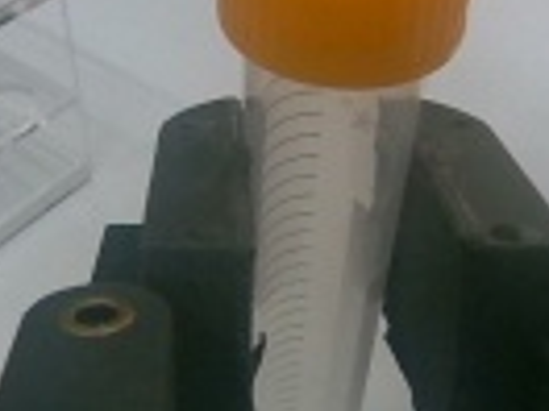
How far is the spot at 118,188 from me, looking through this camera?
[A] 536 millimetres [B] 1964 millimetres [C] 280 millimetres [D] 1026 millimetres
C
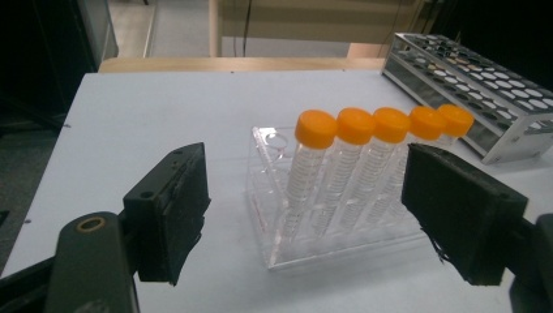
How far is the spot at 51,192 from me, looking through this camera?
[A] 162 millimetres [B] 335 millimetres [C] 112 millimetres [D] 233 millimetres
D
